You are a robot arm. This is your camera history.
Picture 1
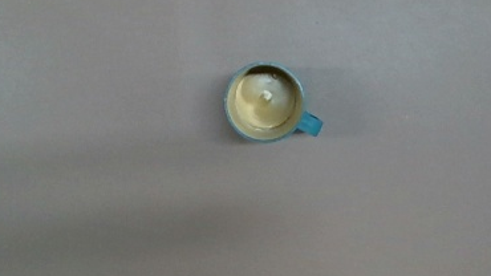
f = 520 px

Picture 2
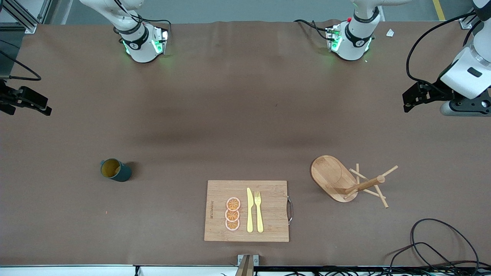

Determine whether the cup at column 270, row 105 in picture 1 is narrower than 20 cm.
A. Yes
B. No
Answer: A
